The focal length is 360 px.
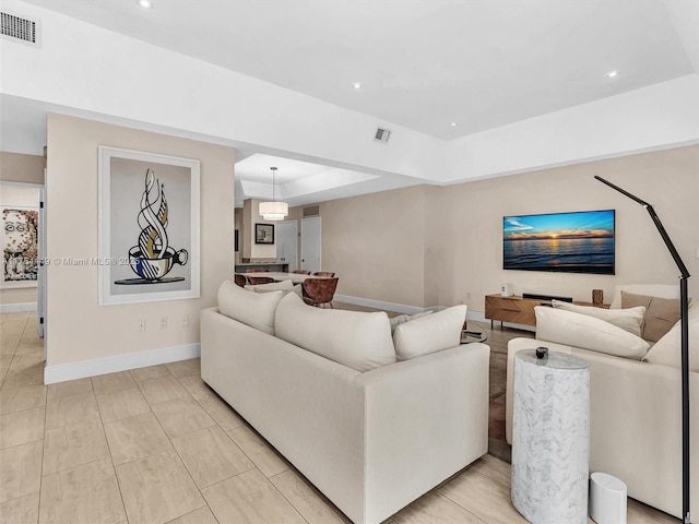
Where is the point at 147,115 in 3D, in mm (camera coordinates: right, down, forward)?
(-1893, -1380, 3338)

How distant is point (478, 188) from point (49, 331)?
6029 mm

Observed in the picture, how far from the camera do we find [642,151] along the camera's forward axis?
4.23 metres

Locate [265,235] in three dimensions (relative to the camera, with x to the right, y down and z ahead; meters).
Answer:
(-2.20, -0.70, 9.36)

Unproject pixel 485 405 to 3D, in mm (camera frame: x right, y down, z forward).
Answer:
(790, 834, 2064)

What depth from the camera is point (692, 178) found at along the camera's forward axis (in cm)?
402

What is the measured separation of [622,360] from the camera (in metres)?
1.76

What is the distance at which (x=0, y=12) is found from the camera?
2639mm

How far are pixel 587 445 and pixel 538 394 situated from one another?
1.02ft

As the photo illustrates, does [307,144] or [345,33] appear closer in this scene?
[345,33]

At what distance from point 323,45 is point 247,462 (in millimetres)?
3369

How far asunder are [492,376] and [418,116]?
349 centimetres

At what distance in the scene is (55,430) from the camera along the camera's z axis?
2.42 metres

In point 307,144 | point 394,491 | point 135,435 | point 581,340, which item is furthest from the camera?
point 307,144

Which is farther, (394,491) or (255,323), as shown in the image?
(255,323)

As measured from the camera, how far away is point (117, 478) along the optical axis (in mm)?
1920

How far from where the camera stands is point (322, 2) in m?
2.68

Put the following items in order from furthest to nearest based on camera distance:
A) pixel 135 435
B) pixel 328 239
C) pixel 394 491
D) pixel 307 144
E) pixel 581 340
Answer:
1. pixel 328 239
2. pixel 307 144
3. pixel 135 435
4. pixel 581 340
5. pixel 394 491

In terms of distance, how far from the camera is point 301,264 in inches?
375

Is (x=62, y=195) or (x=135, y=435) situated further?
(x=62, y=195)

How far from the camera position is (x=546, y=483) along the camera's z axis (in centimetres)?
153

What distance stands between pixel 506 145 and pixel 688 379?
14.9 feet

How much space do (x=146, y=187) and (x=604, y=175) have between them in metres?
5.57
